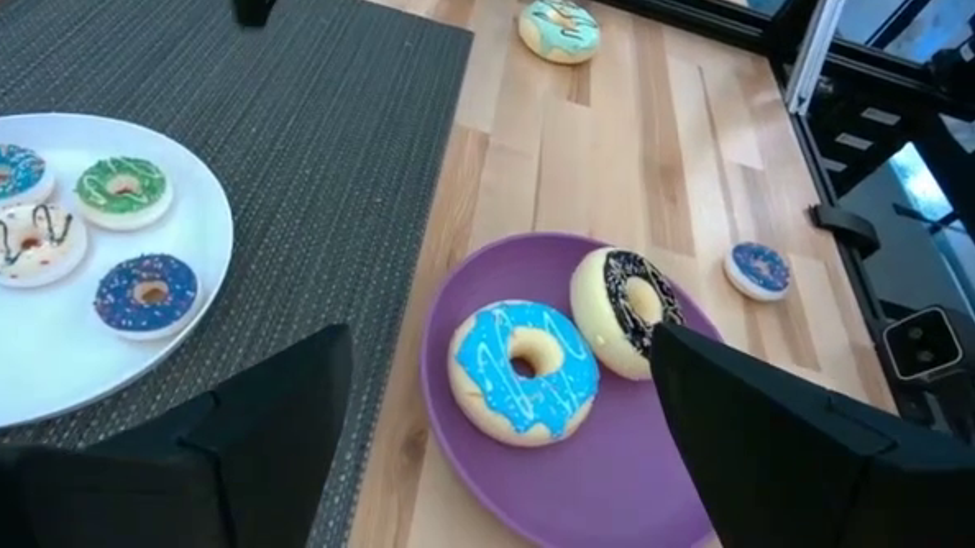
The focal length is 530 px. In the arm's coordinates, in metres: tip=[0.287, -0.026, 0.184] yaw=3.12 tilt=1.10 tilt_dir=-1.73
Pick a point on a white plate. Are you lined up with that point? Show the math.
White plate: pixel (30, 358)
Where the gripper would land, going straight down: below the picture
Gap right in the picture ≈ -0.179 m
Gap up in the picture ≈ 0.075 m
Picture right, in the arm's axes = (cos(yaw), sin(yaw)) = (cos(3.12), sin(3.12)) = (-1.000, 0.022)
Picture up, in the arm's axes = (-sin(yaw), cos(yaw)) = (-0.022, -1.000)
Move = gap right * picture right + gap up * picture up = -0.179 * (-1.000, 0.022) + 0.075 * (-0.022, -1.000) = (0.177, -0.079) m
Goal = tip + move = (0.287, -0.026) + (0.177, -0.079) = (0.464, -0.105) m
Distance to move = sqrt(0.177^2 + (-0.079)^2) = 0.194 m
Lined up (within 0.02 m)? 0.194 >= 0.02, so no
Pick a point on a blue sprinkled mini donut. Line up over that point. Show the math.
Blue sprinkled mini donut: pixel (755, 266)
Where the gripper would land, going straight down: below the picture
Gap right in the picture ≈ 0.257 m
Gap up in the picture ≈ 0.203 m
Picture right, in the arm's axes = (cos(yaw), sin(yaw)) = (cos(3.12), sin(3.12)) = (-1.000, 0.022)
Picture up, in the arm's axes = (-sin(yaw), cos(yaw)) = (-0.022, -1.000)
Move = gap right * picture right + gap up * picture up = 0.257 * (-1.000, 0.022) + 0.203 * (-0.022, -1.000) = (-0.261, -0.197) m
Goal = tip + move = (0.287, -0.026) + (-0.261, -0.197) = (0.026, -0.223) m
Distance to move = sqrt((-0.261)^2 + (-0.197)^2) = 0.327 m
Already lined up (within 0.02 m)? 0.327 >= 0.02, so no
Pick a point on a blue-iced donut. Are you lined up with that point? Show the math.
Blue-iced donut: pixel (146, 299)
Where the gripper would land, going straight down: below the picture
Gap right in the picture ≈ -0.133 m
Gap up in the picture ≈ 0.104 m
Picture right, in the arm's axes = (cos(yaw), sin(yaw)) = (cos(3.12), sin(3.12)) = (-1.000, 0.022)
Picture up, in the arm's axes = (-sin(yaw), cos(yaw)) = (-0.022, -1.000)
Move = gap right * picture right + gap up * picture up = -0.133 * (-1.000, 0.022) + 0.104 * (-0.022, -1.000) = (0.131, -0.107) m
Goal = tip + move = (0.287, -0.026) + (0.131, -0.107) = (0.418, -0.133) m
Distance to move = sqrt(0.131^2 + (-0.107)^2) = 0.169 m
Lined up (within 0.02 m)? 0.169 >= 0.02, so no
